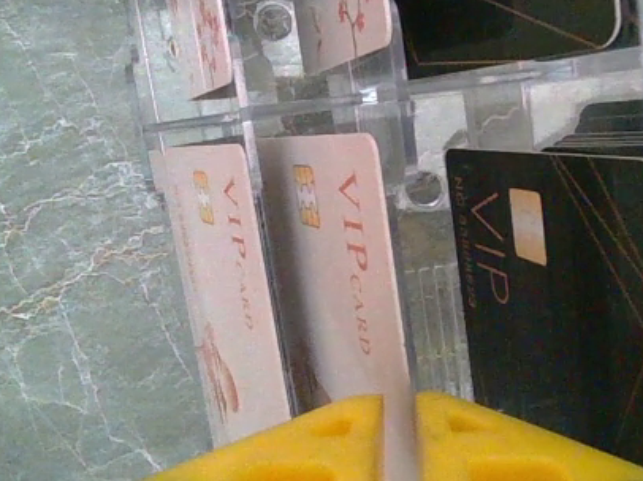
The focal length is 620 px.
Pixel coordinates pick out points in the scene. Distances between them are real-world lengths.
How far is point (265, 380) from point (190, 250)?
0.137ft

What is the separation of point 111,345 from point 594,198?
0.445 feet

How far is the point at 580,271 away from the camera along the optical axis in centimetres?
7.9

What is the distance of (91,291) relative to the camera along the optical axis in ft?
0.553

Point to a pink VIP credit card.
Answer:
(336, 272)

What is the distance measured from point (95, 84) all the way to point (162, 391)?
0.267 feet

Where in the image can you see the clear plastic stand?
(518, 84)

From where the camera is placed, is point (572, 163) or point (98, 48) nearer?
point (572, 163)

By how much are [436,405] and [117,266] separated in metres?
0.108

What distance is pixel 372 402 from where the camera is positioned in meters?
0.087

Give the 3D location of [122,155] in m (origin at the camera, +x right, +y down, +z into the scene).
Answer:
(-0.049, -0.022, 0.161)

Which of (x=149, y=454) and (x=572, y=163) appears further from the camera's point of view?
(x=149, y=454)

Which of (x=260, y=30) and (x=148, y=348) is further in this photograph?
(x=148, y=348)

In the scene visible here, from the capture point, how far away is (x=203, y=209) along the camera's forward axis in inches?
5.38

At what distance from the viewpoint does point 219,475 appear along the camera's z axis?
7.2cm

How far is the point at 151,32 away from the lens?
0.154 meters

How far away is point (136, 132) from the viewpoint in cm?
15.9

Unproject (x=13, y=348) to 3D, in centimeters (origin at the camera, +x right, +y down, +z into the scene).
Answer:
(-7.9, 2.7, 17.2)

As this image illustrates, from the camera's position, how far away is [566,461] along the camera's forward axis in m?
0.069
